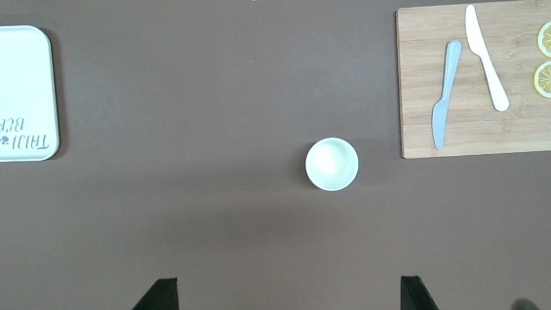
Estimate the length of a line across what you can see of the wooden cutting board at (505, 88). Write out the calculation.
Actual span ≈ 24.0 cm
Edges: (501, 2), (509, 152)
Apparent span = √((509 - 501)² + (152 - 2)²) = 150 px
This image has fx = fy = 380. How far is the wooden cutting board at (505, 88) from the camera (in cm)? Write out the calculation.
Depth = focal length × actual span / apparent span = 380 × 24.0 / 150 = 60.8 cm
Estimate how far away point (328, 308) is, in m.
0.648
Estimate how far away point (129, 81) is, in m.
0.622
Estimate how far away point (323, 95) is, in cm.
61.9
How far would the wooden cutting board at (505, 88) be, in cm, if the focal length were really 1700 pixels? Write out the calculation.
Depth = focal length × actual span / apparent span = 1700 × 24.0 / 150 = 272.0 cm
